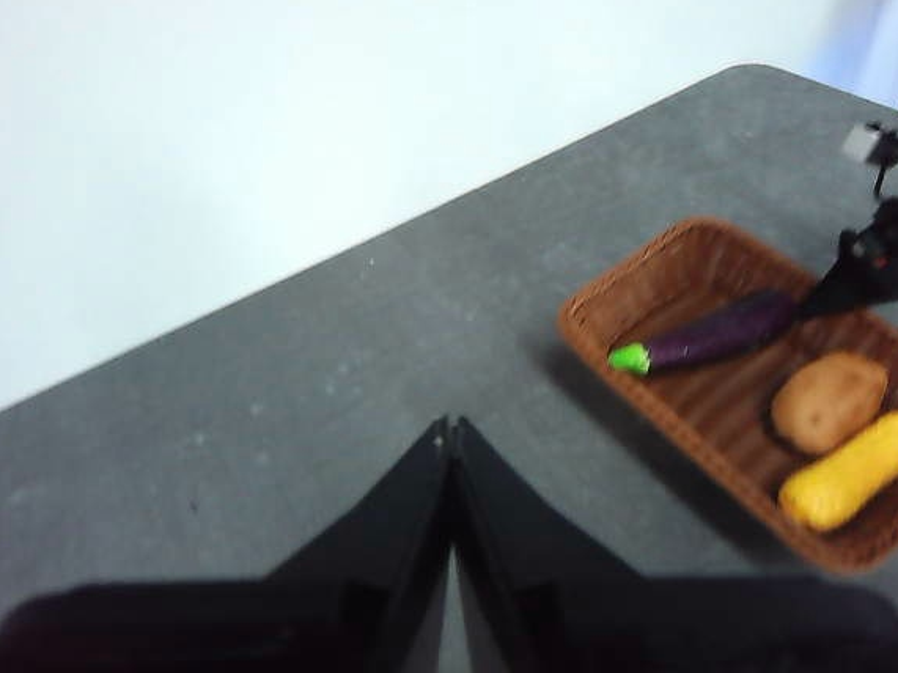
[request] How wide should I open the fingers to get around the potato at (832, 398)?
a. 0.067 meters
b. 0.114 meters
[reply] a. 0.067 meters
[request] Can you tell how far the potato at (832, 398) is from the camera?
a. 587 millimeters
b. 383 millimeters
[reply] a. 587 millimeters
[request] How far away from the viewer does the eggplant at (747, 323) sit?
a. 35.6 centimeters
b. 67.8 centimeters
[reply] b. 67.8 centimeters
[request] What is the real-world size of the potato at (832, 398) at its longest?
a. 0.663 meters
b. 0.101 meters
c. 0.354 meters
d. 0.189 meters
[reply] b. 0.101 meters
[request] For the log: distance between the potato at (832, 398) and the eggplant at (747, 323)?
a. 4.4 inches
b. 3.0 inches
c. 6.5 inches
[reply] a. 4.4 inches
